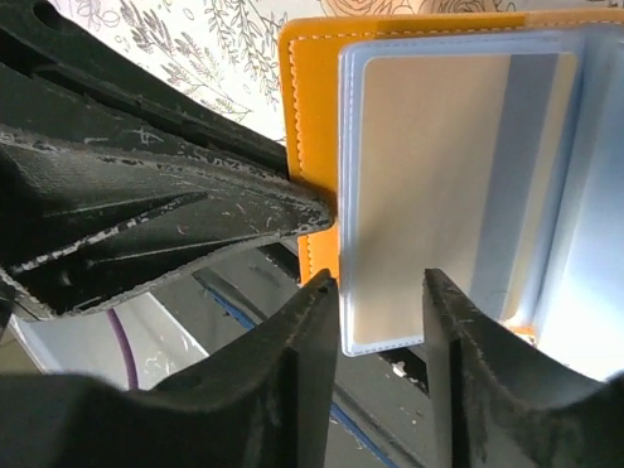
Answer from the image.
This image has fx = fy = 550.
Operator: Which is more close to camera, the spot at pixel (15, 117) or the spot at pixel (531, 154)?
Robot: the spot at pixel (15, 117)
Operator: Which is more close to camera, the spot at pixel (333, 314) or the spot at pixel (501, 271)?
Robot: the spot at pixel (333, 314)
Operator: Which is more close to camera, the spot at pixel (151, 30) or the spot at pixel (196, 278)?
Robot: the spot at pixel (151, 30)
